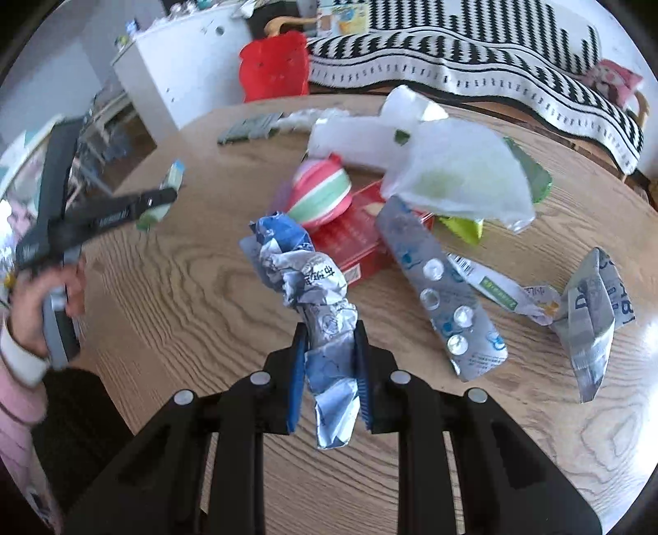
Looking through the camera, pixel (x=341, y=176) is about 6.5 inches away.
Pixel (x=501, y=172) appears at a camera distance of 3.4 inches.
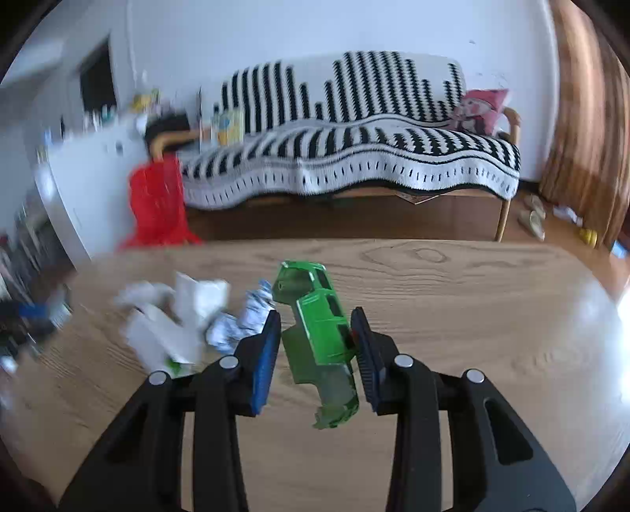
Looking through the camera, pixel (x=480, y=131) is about 28.8 inches away.
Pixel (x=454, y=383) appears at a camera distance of 2.6 inches.
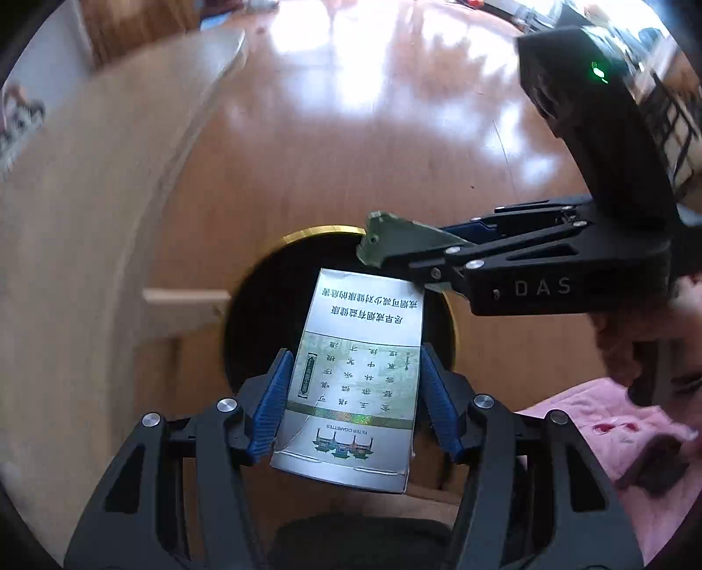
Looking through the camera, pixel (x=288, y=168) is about 20.6 inches away.
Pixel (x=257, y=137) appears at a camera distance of 21.5 inches.
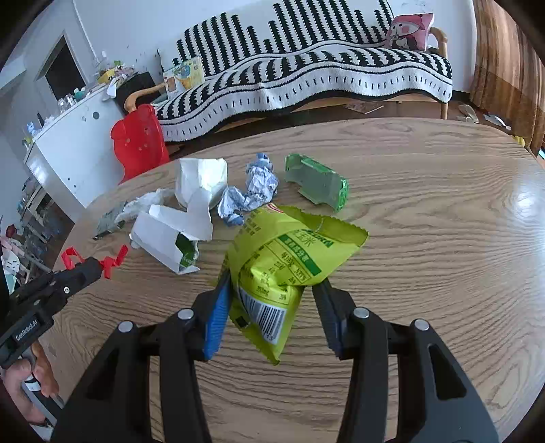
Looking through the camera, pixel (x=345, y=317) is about 3.0 inches away.
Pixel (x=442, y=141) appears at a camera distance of 8.2 inches.
